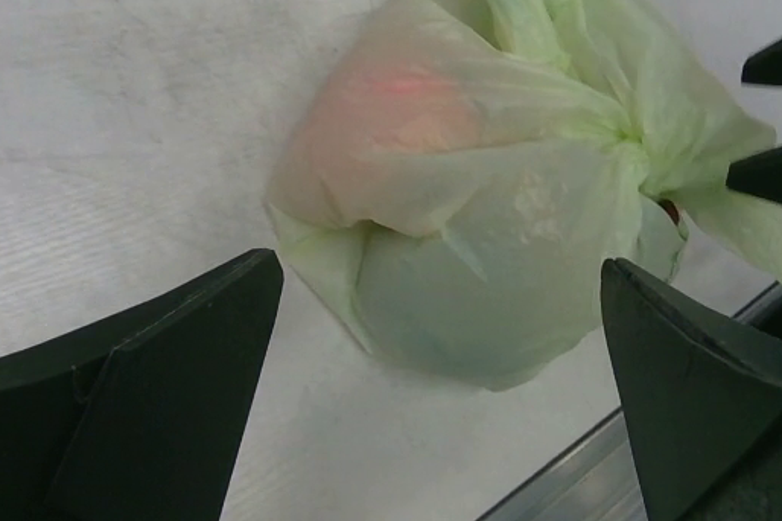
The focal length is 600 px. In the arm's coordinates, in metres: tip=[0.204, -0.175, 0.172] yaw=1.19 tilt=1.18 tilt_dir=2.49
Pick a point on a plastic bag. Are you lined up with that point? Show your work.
Plastic bag: at (513, 130)
Where the gripper would land if lowered vertically: (265, 295)
Offset right in the image ≈ 0.069 m
Offset up in the image ≈ 0.066 m
Image right, in the arm's axes = (cos(yaw), sin(yaw)) = (cos(1.19), sin(1.19)) = (0.372, 0.928)
Image up, in the arm's axes = (-sin(yaw), cos(yaw)) = (-0.928, 0.372)
Move = offset right × image right + offset up × image up = 0.069 × (0.372, 0.928) + 0.066 × (-0.928, 0.372) = (-0.036, 0.089) m
New position = tip + move = (0.204, -0.175) + (-0.036, 0.089) = (0.168, -0.086) m
Length of the move = √((-0.036)² + 0.089²) = 0.096 m
Lined up (within 0.02 m)? 0.096 ≥ 0.02, so no
